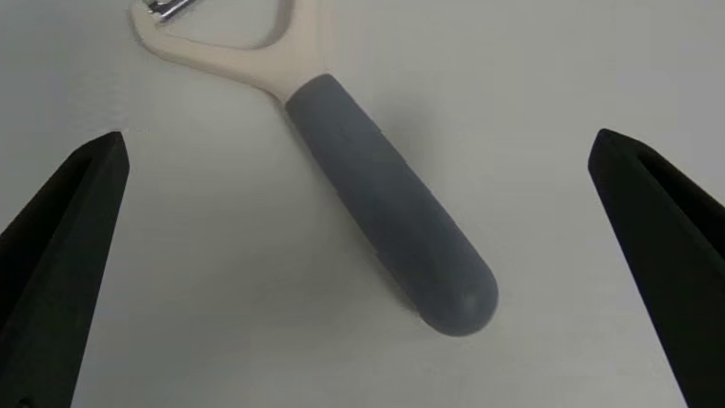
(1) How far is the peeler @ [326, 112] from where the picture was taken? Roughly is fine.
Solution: Roughly 18cm from the viewpoint.
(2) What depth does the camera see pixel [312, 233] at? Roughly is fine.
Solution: Estimated at 20cm.
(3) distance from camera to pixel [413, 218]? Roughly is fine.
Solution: Roughly 18cm from the viewpoint.
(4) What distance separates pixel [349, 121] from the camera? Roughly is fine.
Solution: That's 18cm.
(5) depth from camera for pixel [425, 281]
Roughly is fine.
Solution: Close to 18cm.
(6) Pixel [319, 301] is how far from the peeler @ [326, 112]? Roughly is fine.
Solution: Roughly 6cm.
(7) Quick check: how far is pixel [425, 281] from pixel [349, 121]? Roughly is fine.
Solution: approx 5cm
